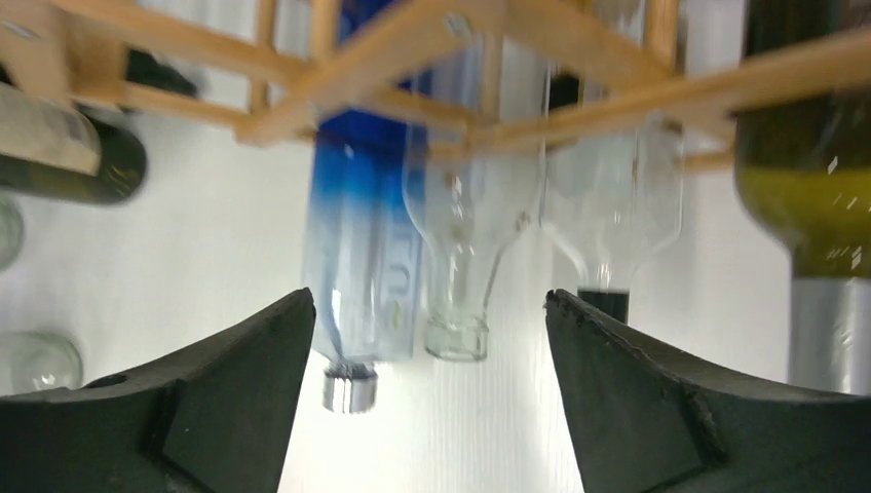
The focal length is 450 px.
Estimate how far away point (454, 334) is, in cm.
34.5
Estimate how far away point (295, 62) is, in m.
0.197
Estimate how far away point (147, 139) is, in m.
0.401
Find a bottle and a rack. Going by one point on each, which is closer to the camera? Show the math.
Bottle: at (361, 269), depth ~ 30.3 cm
Rack: at (68, 38), depth ~ 16.4 cm
Comparison: 16.4 < 30.3
Answer: rack
